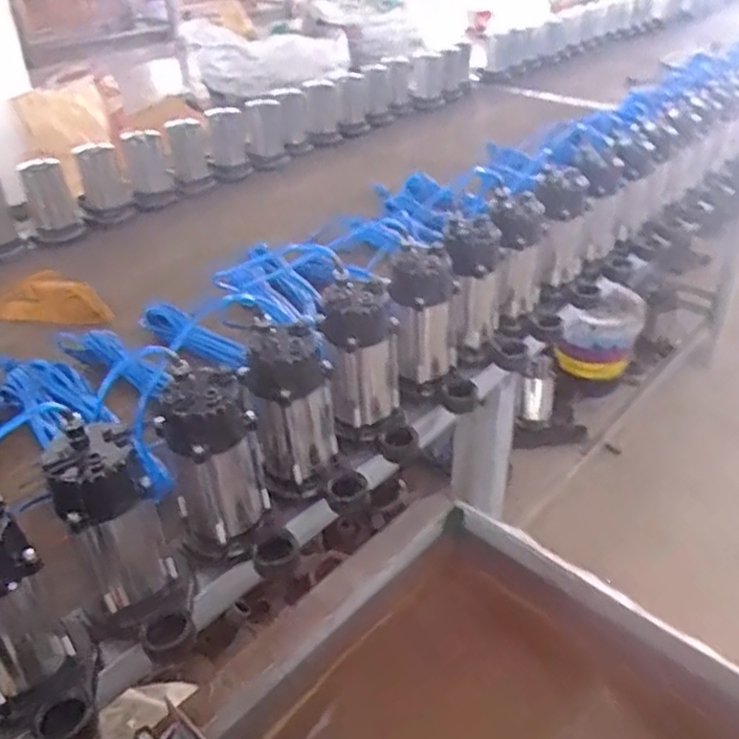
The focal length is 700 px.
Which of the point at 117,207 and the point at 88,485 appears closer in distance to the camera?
the point at 88,485

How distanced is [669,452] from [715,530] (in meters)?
0.284

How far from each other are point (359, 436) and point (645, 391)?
1434 millimetres

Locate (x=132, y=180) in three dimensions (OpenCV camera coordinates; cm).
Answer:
(-60.1, -48.0, 177.5)

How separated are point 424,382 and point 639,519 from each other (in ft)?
3.117

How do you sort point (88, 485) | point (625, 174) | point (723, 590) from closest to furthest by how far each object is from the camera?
point (88, 485) → point (625, 174) → point (723, 590)

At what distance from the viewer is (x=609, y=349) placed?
2.172 meters

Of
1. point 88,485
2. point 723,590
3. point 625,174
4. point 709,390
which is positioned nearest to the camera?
point 88,485

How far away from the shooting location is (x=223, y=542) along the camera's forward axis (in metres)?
0.833

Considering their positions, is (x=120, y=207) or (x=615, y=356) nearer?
(x=120, y=207)

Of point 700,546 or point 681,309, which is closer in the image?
point 700,546

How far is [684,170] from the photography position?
1.640 meters

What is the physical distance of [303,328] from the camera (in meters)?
0.866

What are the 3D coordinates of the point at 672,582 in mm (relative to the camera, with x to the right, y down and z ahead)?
(717, 504, 1658)

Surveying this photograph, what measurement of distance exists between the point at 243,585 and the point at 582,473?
1206 mm

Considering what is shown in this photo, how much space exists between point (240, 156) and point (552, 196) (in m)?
0.947

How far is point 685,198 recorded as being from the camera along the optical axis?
159.9cm

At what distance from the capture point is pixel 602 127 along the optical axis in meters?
1.383

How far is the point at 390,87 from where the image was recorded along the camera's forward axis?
2.112 metres

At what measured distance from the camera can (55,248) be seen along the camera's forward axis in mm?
1570

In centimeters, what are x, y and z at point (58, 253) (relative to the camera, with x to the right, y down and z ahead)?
(-70.2, -26.3, 158.1)

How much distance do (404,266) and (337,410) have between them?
22.7 centimetres

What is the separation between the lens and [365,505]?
71.52 inches
